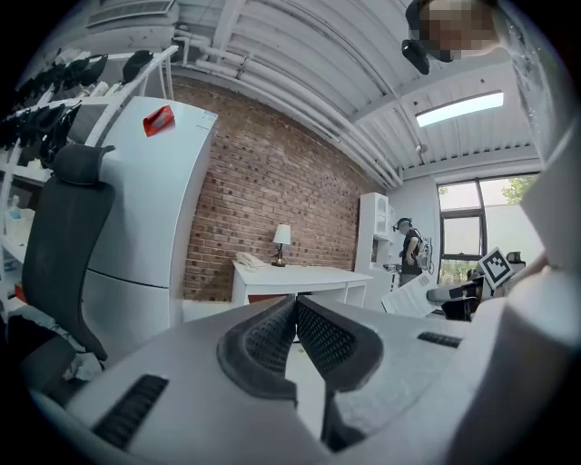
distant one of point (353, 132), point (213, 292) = point (353, 132)
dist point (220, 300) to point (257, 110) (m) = 2.0
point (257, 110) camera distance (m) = 1.2
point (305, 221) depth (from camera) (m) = 1.5
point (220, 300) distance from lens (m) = 1.0
